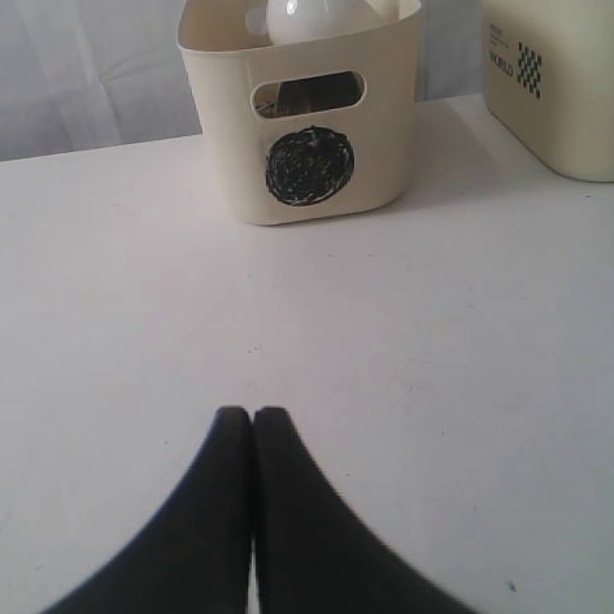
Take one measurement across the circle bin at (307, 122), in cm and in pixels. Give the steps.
Real span: about 15.8 cm
Edges: (199, 112), (413, 112)
Span in the image = 413 - 199 = 214 px
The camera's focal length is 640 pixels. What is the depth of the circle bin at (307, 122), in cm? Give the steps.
Distance from the camera = focal length * real span / span in the image = 640 * 15.8 / 214 = 47.3 cm
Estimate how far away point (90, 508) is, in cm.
31.3
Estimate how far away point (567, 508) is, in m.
0.28
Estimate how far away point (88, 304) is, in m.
0.47
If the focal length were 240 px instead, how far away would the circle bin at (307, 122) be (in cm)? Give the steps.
Distance from the camera = focal length * real span / span in the image = 240 * 15.8 / 214 = 17.7 cm
